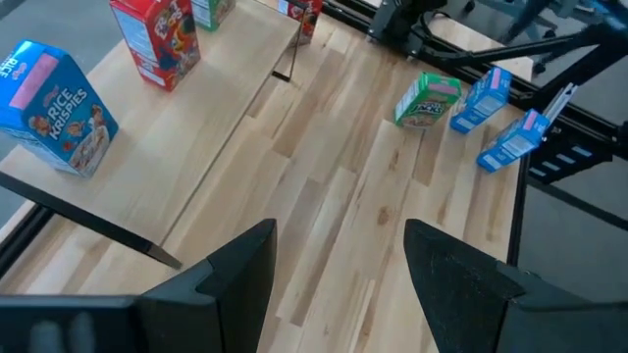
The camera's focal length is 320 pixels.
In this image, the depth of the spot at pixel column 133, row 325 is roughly 3.6 cm.
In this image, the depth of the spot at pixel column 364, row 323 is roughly 50.1 cm.
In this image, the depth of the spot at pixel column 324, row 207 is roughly 55.9 cm.
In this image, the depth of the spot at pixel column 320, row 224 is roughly 54.6 cm.
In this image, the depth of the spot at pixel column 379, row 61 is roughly 71.4 cm.
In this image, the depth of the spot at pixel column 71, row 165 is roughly 32.1 cm.
